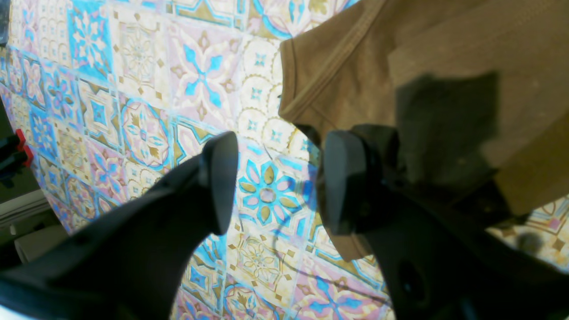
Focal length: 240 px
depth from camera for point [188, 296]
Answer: 37.1 cm
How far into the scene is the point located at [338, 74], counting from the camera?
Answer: 16.8 cm
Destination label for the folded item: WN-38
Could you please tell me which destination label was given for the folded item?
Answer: The destination label given is WN-38.
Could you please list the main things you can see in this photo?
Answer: Brown fabric, patterned tile-print surface, dark gripper fingers
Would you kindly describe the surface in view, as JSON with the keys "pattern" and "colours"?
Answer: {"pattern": "decorative tile print", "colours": ["white", "blue", "yellow"]}
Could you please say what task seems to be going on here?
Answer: Handling or folding fabric
